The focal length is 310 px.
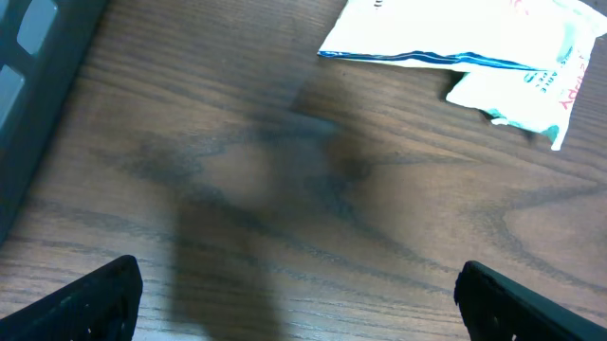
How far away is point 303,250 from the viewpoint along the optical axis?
171mm

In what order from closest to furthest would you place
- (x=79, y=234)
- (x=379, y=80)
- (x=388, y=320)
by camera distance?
(x=79, y=234)
(x=388, y=320)
(x=379, y=80)

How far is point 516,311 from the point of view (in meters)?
0.07

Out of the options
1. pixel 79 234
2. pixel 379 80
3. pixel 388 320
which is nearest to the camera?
pixel 79 234

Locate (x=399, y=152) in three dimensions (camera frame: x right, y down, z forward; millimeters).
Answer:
(60, -12, 196)

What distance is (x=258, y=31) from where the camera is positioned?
194mm

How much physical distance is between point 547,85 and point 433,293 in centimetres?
17.0

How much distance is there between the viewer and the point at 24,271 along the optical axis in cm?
14.3

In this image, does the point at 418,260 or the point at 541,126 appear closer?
the point at 418,260

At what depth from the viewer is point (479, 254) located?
0.629 ft

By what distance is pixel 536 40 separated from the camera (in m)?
0.23

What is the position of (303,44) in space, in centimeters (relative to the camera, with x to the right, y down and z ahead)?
(-0.2, -8.2, 19.8)

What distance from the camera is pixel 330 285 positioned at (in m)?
0.17

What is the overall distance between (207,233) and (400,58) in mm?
163

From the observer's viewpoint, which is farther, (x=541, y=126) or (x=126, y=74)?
(x=541, y=126)

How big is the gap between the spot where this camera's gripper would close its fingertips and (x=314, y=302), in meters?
0.08

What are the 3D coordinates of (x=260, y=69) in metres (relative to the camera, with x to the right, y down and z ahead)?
(-0.028, -0.062, 0.189)

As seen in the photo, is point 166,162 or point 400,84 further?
point 400,84

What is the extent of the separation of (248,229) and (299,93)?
8.8cm

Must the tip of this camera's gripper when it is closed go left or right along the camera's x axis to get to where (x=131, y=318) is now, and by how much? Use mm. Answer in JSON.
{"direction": "left", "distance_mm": 42}

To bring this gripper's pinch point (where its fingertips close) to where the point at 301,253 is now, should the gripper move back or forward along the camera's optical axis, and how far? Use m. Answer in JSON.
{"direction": "forward", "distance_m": 0.076}

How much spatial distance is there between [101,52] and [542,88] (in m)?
0.29

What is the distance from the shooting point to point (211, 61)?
0.18m

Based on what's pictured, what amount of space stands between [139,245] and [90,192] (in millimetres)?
37

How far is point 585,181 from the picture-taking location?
0.22 meters

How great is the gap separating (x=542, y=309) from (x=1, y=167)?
0.641 feet

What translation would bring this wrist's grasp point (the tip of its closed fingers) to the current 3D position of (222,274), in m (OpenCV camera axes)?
(-0.043, 0.020, 0.066)
